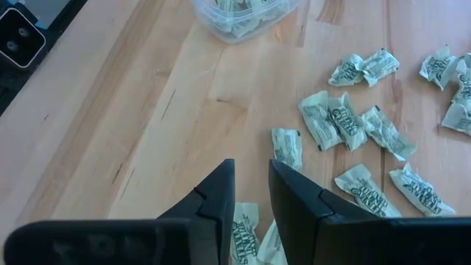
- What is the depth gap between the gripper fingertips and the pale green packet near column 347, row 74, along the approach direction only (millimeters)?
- About 161 millimeters along the axis.
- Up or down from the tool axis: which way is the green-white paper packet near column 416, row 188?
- It's down in the gripper's frame.
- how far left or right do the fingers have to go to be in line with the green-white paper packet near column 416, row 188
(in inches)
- Just about 5.7 inches to the right.
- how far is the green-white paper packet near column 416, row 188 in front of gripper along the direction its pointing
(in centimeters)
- About 7.7 centimeters, forward only.
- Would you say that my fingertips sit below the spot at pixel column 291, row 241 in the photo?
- No.
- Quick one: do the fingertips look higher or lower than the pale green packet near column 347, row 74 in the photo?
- The fingertips are lower in the photo.
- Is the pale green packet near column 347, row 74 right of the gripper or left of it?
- Right, judging by the image.
